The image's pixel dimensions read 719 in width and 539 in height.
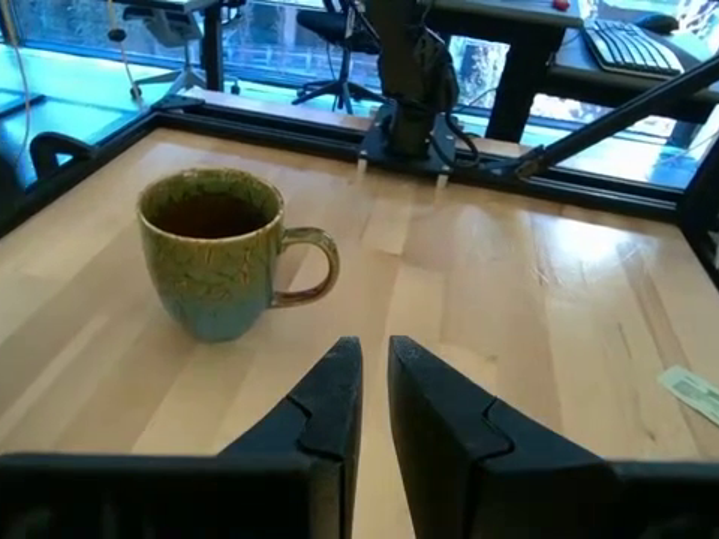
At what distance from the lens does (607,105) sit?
3.137 feet

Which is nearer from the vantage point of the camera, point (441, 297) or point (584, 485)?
point (584, 485)

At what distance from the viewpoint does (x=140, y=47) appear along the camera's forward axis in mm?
3132

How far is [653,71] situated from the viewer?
926 millimetres

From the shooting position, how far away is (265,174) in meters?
0.61

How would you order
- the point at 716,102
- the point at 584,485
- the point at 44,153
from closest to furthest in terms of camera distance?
the point at 584,485 < the point at 44,153 < the point at 716,102

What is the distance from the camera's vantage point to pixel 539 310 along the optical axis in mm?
468

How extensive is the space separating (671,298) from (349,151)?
40.5 centimetres

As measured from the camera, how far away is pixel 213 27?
1.98 metres

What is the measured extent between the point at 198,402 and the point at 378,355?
144 mm

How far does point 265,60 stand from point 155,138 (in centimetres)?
297.5

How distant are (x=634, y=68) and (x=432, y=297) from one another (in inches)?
29.42

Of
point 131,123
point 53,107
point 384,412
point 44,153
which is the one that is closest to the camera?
point 384,412

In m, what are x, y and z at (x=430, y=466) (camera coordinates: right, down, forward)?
(0.011, 0.031, 0.076)

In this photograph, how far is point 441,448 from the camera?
0.07 meters

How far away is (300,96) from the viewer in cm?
310.4

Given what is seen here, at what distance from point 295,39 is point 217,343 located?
3.29 m

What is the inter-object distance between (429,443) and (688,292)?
552 mm

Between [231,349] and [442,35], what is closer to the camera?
[231,349]

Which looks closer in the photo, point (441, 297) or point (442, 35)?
point (441, 297)

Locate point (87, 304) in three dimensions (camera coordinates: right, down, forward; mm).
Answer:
(-230, 30, 390)

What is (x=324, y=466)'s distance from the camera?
0.04 meters

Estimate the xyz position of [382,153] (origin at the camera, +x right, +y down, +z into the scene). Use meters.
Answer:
(0.029, -0.153, 0.648)
